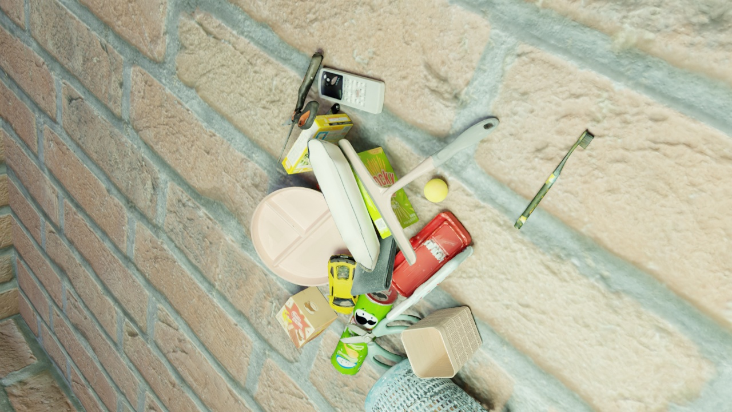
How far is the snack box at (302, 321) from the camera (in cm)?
118.5
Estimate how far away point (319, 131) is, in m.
1.00
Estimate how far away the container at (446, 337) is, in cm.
92.0
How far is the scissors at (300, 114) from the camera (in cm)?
99.7
